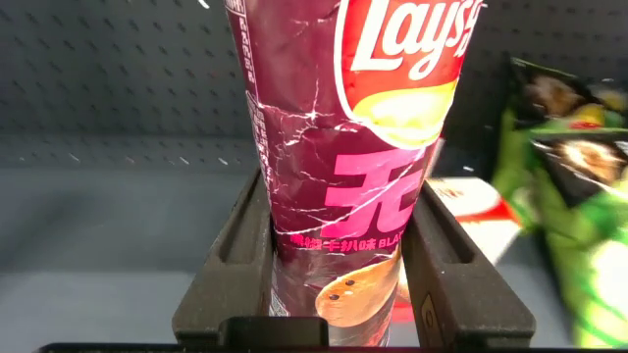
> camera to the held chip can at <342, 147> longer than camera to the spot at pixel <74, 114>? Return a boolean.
false
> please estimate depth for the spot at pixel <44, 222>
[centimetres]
38.0 centimetres
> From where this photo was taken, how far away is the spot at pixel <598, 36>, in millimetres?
354 millimetres
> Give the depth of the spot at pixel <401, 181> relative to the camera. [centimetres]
7.6 centimetres
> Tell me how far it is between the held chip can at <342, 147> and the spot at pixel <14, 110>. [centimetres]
50.8 centimetres
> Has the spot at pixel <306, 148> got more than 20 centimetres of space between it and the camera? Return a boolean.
false
